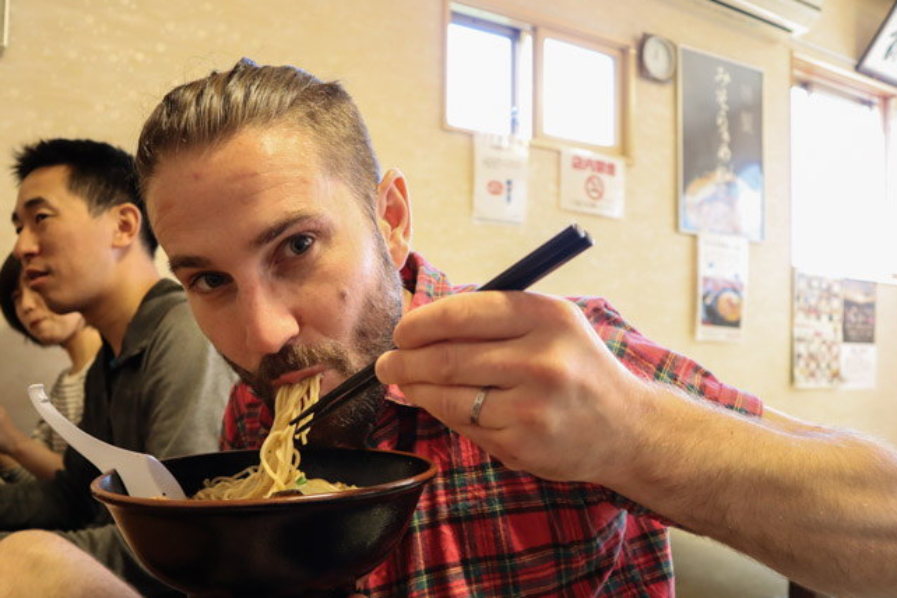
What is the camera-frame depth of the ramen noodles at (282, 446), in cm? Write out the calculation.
Edges: (200, 489), (353, 488)
Actual size parallel to the image plane ≈ 24.3 cm
Apparent size = √((353 − 200)² + (489 − 488)²) = 153 px
Focal length ≈ 650 px
Depth = focal length × actual size / apparent size = 650 × 24.3 / 153 = 103.2 cm
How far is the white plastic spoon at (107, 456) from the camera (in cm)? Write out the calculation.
Edges: (29, 399), (185, 499)
Actual size parallel to the image plane ≈ 27.3 cm
Apparent size = √((185 − 29)² + (499 − 399)²) = 185 px
Depth = focal length × actual size / apparent size = 650 × 27.3 / 185 = 95.9 cm
